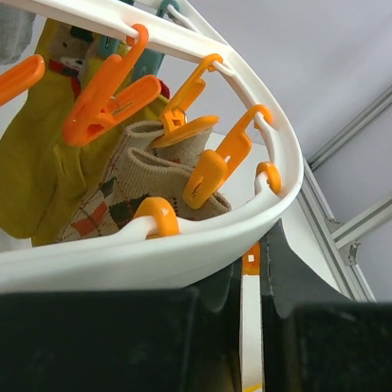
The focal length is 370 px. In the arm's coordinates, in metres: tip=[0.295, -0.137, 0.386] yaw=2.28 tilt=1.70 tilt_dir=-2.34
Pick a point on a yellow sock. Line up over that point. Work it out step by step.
Yellow sock: at (27, 168)
Where the gripper would land: (252, 225)
Error right in the picture: about -0.098 m
Error up in the picture: about 0.091 m
Picture right, in the arm's axes = (cos(yaw), sin(yaw)) = (cos(2.28), sin(2.28)) = (-0.651, 0.759)
Picture up, in the arm's axes = (-sin(yaw), cos(yaw)) = (-0.759, -0.651)
Move = error right * picture right + error up * picture up = -0.098 * (-0.651, 0.759) + 0.091 * (-0.759, -0.651) = (-0.005, -0.134) m
New position = tip + move = (0.295, -0.137) + (-0.005, -0.134) = (0.290, -0.271) m
Distance to move = sqrt((-0.005)^2 + (-0.134)^2) = 0.134 m
Lined up before the move (within 0.02 m)? 0.134 >= 0.02, so no
